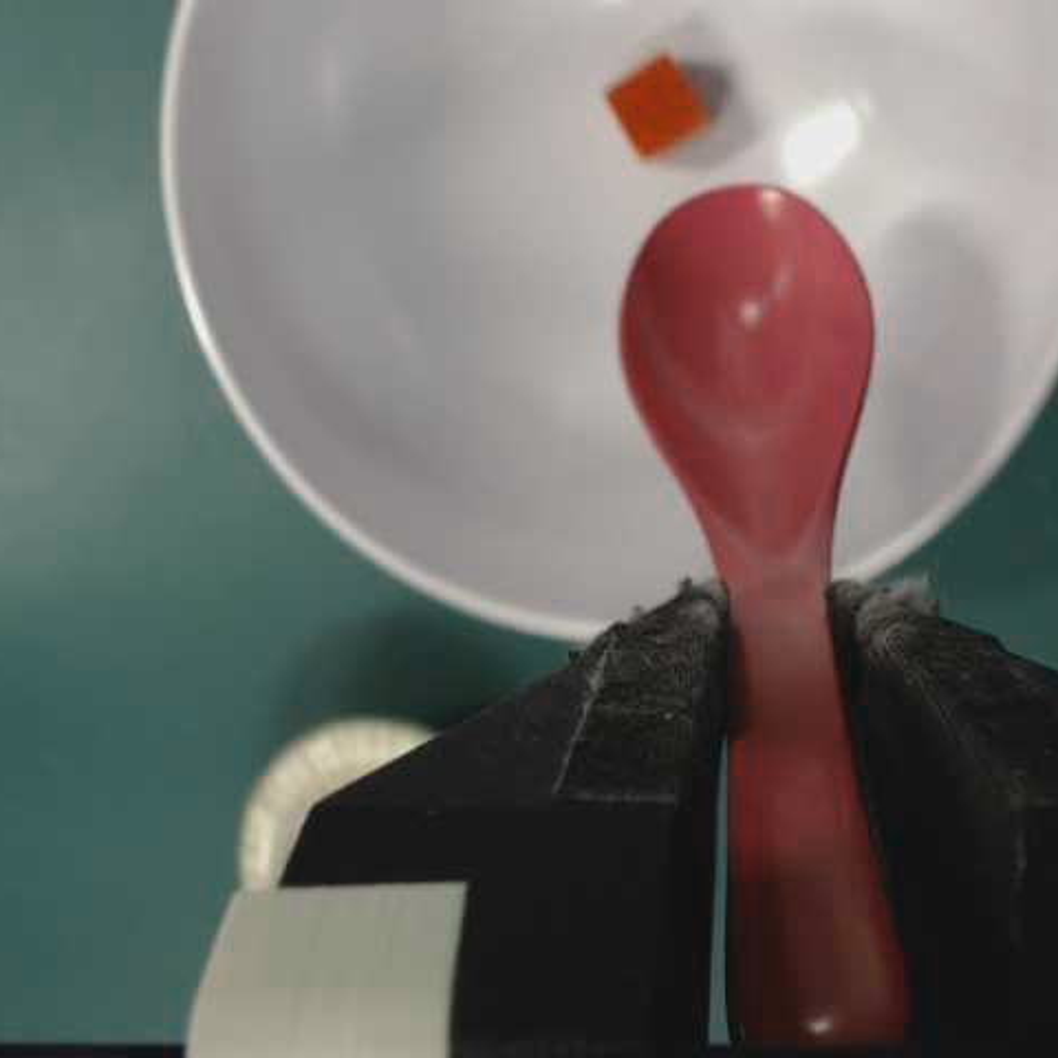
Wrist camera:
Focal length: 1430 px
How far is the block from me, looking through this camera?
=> 26.2 cm
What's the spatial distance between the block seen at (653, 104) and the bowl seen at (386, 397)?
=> 7.2 cm
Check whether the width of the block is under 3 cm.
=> yes
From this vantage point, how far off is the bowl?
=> 25.7 cm
